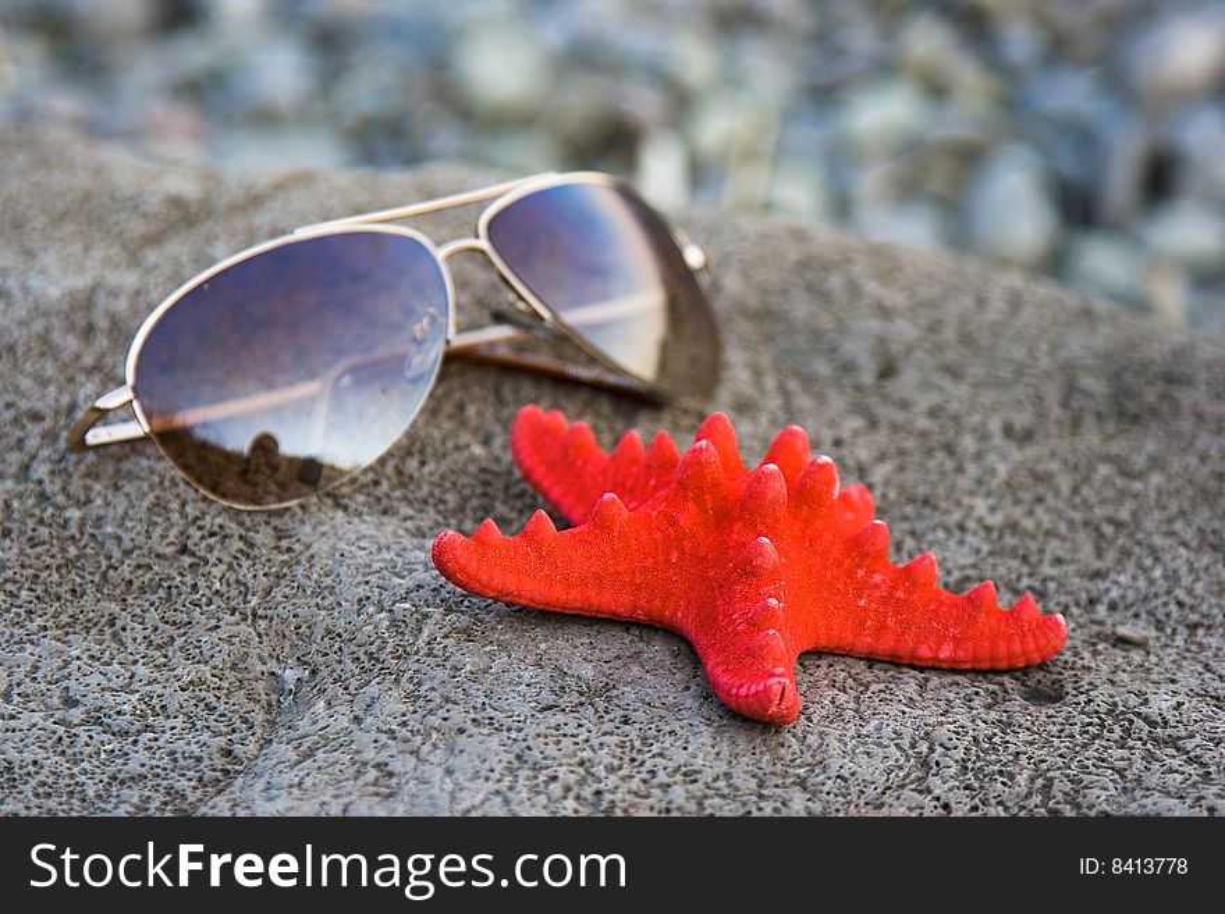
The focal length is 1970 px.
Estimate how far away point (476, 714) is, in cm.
31.7
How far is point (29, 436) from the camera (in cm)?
37.7
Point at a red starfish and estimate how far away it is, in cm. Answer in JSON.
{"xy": [734, 562], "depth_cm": 32.2}
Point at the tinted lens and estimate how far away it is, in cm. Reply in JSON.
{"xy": [294, 363], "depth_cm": 37.1}
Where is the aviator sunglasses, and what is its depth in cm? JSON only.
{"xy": [386, 334], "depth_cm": 38.1}
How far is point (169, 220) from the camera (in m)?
0.447
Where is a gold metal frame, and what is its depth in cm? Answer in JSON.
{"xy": [440, 255], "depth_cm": 39.1}
